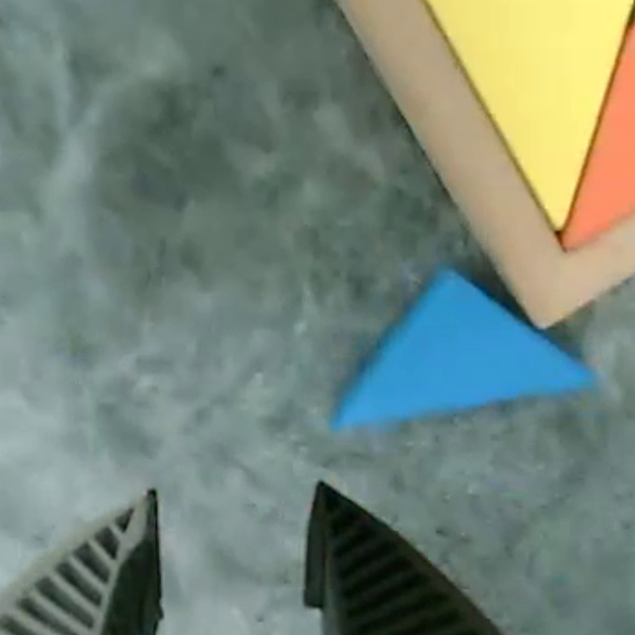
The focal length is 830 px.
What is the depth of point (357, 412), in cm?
14.6
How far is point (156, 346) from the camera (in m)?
0.16
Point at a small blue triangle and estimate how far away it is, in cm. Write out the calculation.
Location: (454, 357)
Edge pixels: (440, 272), (464, 409)
Size in the image = √((464 - 440)² + (409 - 272)²) = 139 px
Actual size ≈ 2.4 cm
Depth = focal length × actual size / size in the image = 830 × 2.4 / 139 = 14.3 cm
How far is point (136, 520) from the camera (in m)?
0.12
